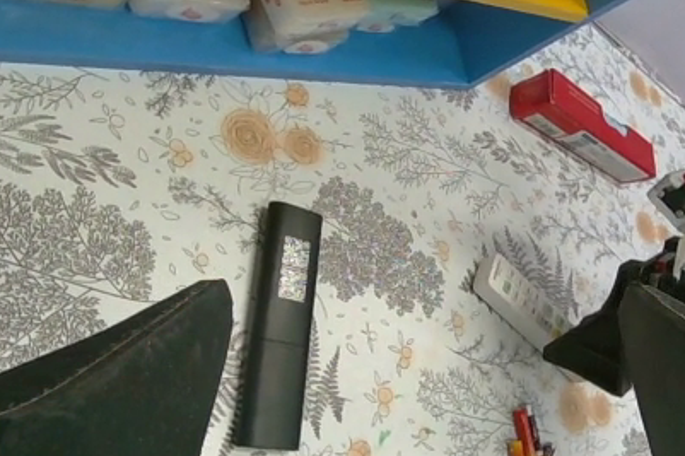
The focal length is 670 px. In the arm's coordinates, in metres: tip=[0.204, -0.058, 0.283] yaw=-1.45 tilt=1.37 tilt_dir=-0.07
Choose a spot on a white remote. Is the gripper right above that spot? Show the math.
White remote: pixel (501, 284)
Spot straight below the gripper: (56, 411)
Gap right in the picture ≈ 0.299 m
Gap up in the picture ≈ 0.128 m
Picture right, in the arm's axes = (cos(yaw), sin(yaw)) = (cos(-1.45), sin(-1.45)) = (0.121, -0.993)
Picture up, in the arm's axes = (-sin(yaw), cos(yaw)) = (0.993, 0.121)
Move = gap right · picture right + gap up · picture up = 0.299 · (0.121, -0.993) + 0.128 · (0.993, 0.121) = (0.163, -0.281) m
Goal = tip + move = (0.204, -0.058) + (0.163, -0.281) = (0.367, -0.339) m
Length of the move = √(0.163² + (-0.281)²) = 0.325 m
Lined up (within 0.02 m)? 0.325 ≥ 0.02, so no
